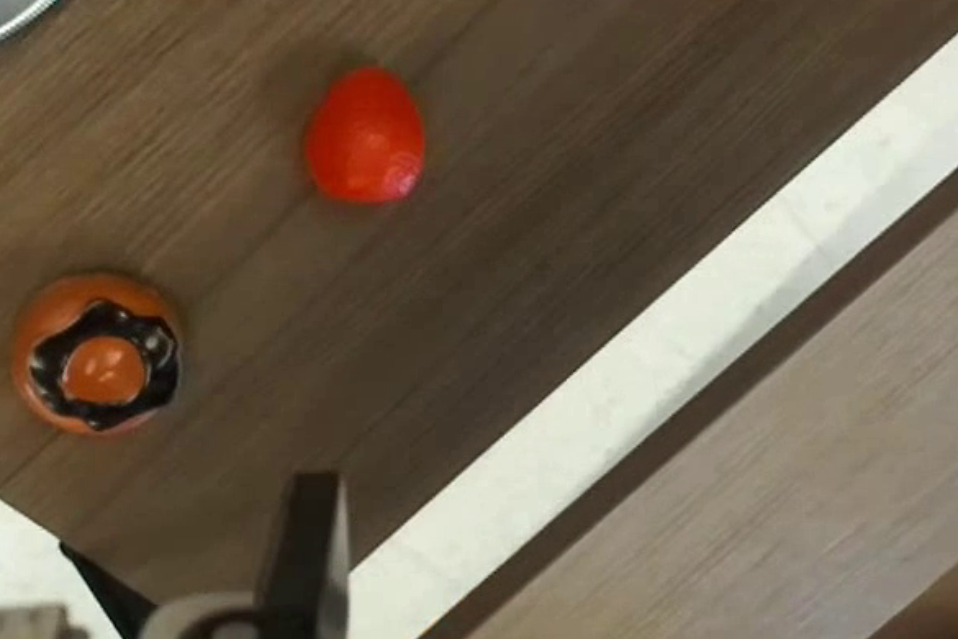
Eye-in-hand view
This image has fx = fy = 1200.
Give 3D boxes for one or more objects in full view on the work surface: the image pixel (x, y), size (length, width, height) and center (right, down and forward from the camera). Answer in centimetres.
1. red toy tomato: [366, 143], [3.8, 3.8, 3.2], [-4.1, -6.6, 42.6] cm

